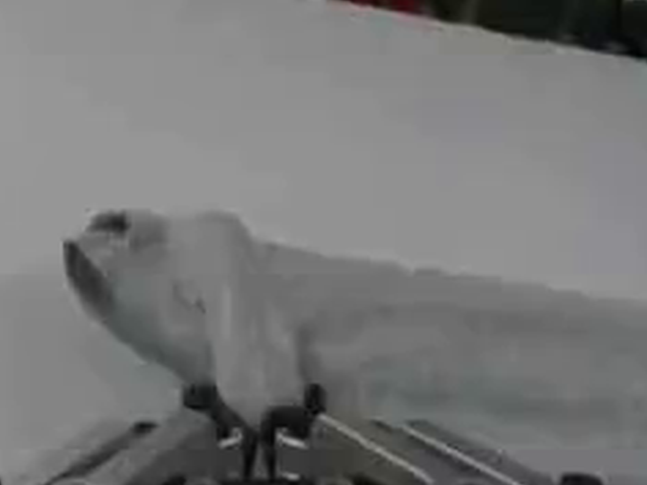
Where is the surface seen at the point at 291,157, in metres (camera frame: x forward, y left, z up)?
(0.379, 0.014, 0.036)

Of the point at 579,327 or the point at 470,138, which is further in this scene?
the point at 470,138

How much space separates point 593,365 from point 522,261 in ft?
0.223

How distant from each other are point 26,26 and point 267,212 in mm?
187

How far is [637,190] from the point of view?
44.6cm

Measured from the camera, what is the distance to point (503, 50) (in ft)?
1.997

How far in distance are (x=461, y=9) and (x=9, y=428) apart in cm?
145.7

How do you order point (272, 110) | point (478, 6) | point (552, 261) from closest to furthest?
point (552, 261) < point (272, 110) < point (478, 6)

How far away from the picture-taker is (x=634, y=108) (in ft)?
1.846

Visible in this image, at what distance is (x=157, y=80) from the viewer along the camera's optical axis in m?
0.413

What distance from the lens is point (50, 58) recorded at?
40.3 centimetres

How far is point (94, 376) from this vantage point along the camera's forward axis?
0.230m

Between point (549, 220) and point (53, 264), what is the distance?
215mm

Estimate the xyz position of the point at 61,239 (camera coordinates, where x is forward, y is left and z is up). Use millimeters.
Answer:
(280, 83, 1)

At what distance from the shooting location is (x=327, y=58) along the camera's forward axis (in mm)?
503

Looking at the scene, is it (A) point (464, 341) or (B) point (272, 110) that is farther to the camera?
(B) point (272, 110)

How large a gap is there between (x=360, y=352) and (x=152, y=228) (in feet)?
0.225

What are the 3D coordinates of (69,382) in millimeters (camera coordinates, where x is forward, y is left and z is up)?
(225, 64, -35)

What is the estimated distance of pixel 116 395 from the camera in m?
0.226

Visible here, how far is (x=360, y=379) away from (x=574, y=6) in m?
1.208

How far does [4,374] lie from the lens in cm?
22.1

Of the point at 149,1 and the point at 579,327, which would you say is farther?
the point at 149,1

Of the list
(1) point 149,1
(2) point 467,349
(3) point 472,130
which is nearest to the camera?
(2) point 467,349
